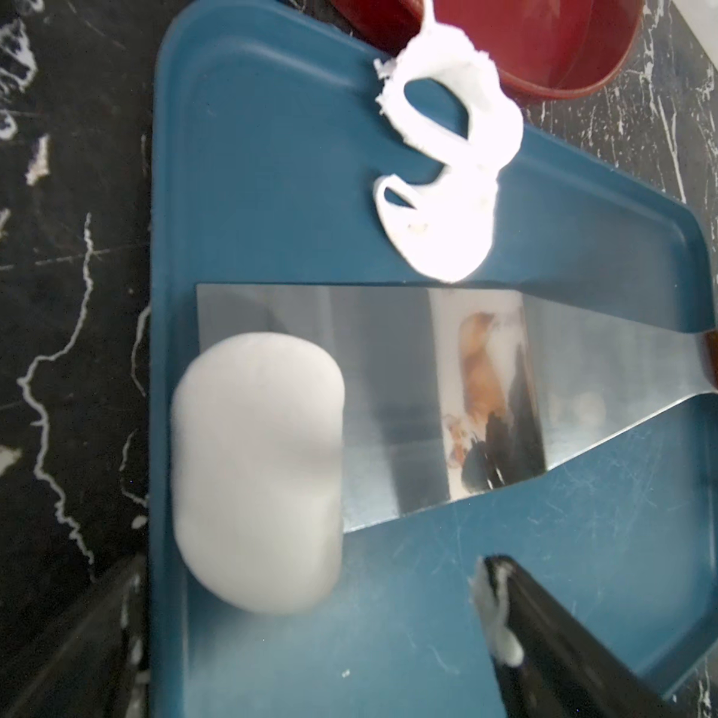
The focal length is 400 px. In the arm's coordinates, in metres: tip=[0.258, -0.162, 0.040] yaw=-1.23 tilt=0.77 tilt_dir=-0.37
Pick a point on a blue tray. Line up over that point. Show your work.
Blue tray: pixel (273, 148)
Where the gripper would land: (264, 536)
Offset right in the picture ≈ 0.002 m
Offset up in the picture ≈ 0.115 m
Picture right, in the arm's axes = (cos(yaw), sin(yaw)) = (cos(-1.23), sin(-1.23)) = (0.334, -0.942)
Picture up, in the arm's axes = (-sin(yaw), cos(yaw)) = (0.942, 0.334)
Move = offset right × picture right + offset up × picture up = 0.002 × (0.334, -0.942) + 0.115 × (0.942, 0.334) = (0.109, 0.037) m
New position = tip + move = (0.258, -0.162) + (0.109, 0.037) = (0.367, -0.125) m
Distance to move = √(0.109² + 0.037²) = 0.115 m
Lined up to begin with (within 0.02 m)? 0.115 ≥ 0.02, so no
